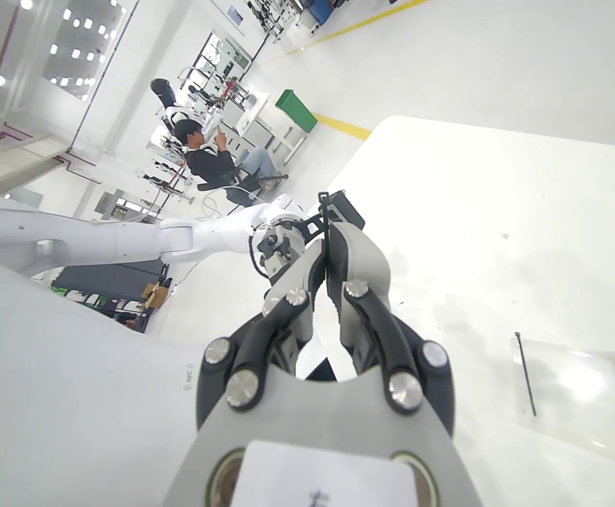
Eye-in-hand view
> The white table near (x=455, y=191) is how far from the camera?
About 44.4cm.
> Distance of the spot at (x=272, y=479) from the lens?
About 4.5cm.
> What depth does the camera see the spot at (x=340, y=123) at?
About 229.0cm.
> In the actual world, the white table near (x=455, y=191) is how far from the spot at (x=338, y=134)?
About 203.3cm.
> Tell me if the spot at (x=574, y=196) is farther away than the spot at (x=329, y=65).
No.
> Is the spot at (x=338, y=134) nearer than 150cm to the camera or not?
No.
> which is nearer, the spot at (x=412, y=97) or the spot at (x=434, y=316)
The spot at (x=434, y=316).
